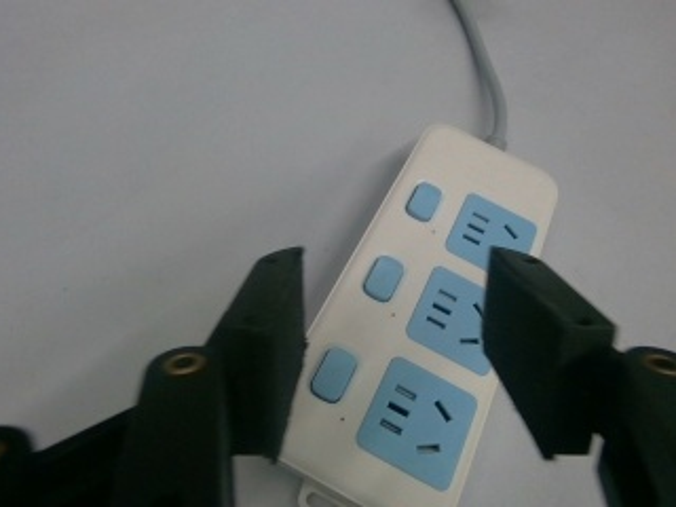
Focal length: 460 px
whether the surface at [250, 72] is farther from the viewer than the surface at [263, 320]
yes
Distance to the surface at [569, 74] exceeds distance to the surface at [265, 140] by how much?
Close to 2.2 inches.
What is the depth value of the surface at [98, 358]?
7.2 inches, roughly.
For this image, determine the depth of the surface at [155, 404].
Around 2.4 inches.
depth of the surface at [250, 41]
10.6 inches or so.
